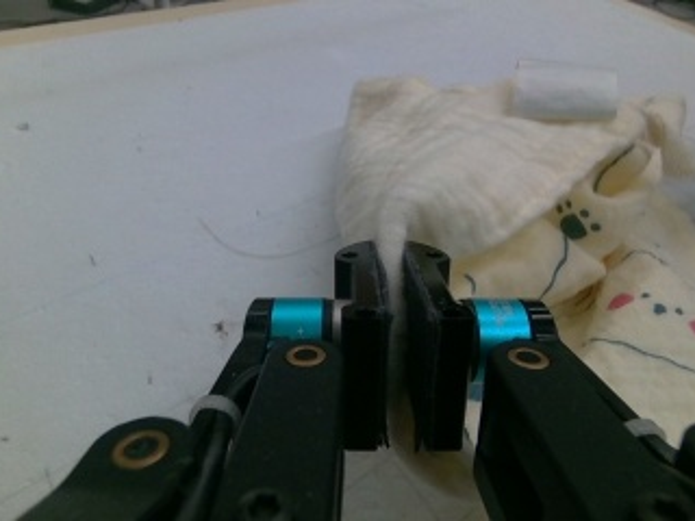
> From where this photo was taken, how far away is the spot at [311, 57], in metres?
0.308 m
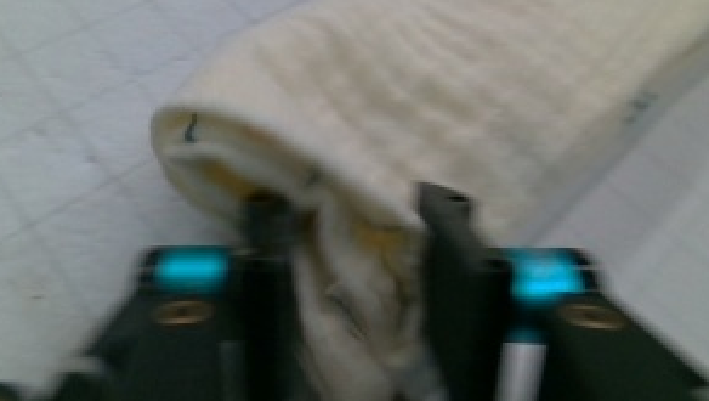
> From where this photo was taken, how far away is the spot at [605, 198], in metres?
0.144 m
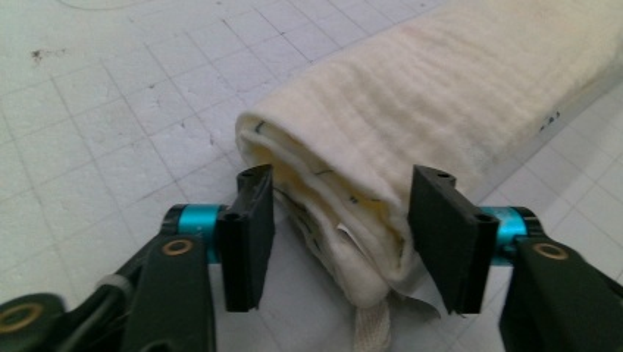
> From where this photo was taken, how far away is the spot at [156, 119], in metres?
0.126 m
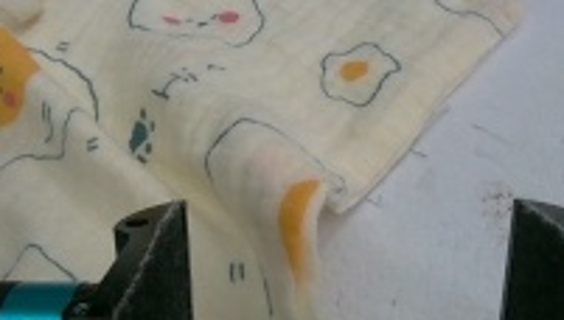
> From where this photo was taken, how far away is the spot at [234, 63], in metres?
0.212 m
